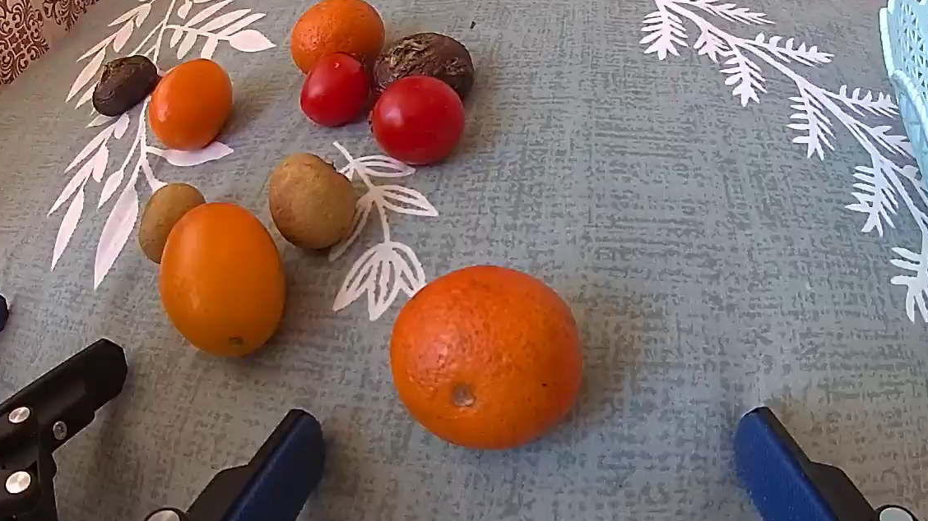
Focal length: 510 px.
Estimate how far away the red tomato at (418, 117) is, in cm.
16.0
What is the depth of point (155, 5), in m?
0.274
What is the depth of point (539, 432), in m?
0.100
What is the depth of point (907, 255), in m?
0.131
